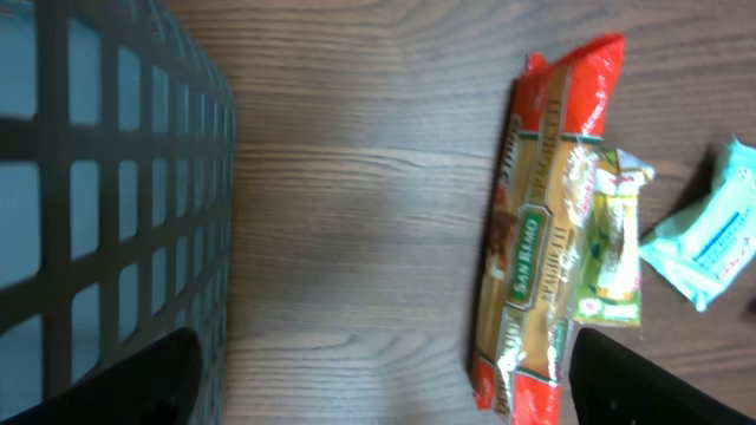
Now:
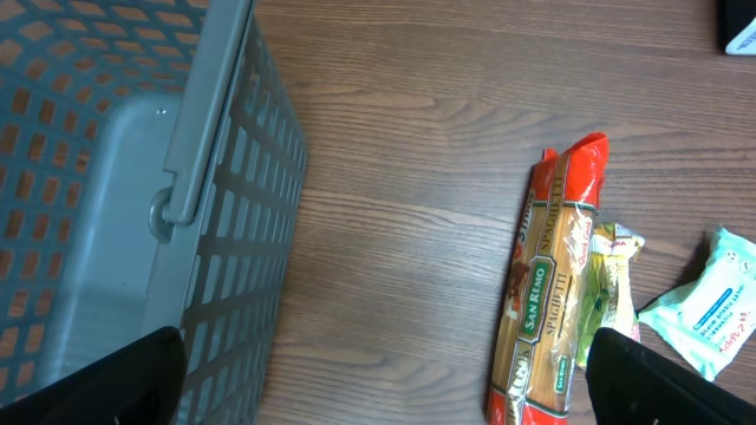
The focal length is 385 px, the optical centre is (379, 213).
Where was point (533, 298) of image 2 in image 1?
[523, 256]
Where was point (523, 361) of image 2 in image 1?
[514, 329]
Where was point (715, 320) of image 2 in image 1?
[716, 248]
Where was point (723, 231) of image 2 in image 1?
[735, 144]
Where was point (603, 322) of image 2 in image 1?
[602, 273]
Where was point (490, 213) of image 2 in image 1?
[463, 147]
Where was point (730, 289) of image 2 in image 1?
[737, 213]
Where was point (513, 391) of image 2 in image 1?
[502, 361]
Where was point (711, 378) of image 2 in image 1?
[703, 306]
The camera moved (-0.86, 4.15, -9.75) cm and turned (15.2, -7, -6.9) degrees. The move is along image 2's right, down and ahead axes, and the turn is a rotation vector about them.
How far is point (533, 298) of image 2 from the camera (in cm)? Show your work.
Match in image 1: (523, 256)
Lens distortion: small
Without the rotation = (523, 256) rotated by (-15.2, 7, 6.9) degrees = (580, 394)
Disparity in y = 394 - 298 = 96 px
Pixels from centre = 394 - 213 = 181 px
Depth = (focal length * move down - pixels from centre * move ahead) / disparity = (385 * 4.15 - 181 * (-9.75)) / 96 = (1597.75 - (-1764.75)) / 96 = 3362.5 / 96 = 35.0 cm
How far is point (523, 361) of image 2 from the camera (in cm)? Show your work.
Match in image 1: (514, 329)
Lens distortion: small
Without the rotation = (514, 329) rotated by (-15.2, 7, 6.9) degrees = (568, 487)
Disparity in y = 487 - 361 = 126 px
Pixels from centre = 487 - 213 = 274 px
Depth = (focal length * move down - pixels from centre * move ahead) / disparity = (385 * 4.15 - 274 * (-9.75)) / 126 = (1597.75 - (-2671.5)) / 126 = 4269.25 / 126 = 33.9 cm
